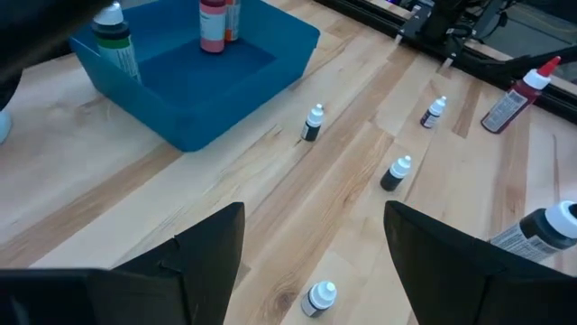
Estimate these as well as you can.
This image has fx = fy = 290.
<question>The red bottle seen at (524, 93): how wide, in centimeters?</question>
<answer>3.5 centimeters</answer>
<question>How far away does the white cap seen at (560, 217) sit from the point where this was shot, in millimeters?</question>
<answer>232 millimeters</answer>
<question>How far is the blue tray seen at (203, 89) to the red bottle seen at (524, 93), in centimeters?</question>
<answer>44.5 centimeters</answer>
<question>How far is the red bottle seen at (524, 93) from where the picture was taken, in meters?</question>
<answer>0.407 meters</answer>
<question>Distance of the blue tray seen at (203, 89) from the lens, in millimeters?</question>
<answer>385 millimeters</answer>
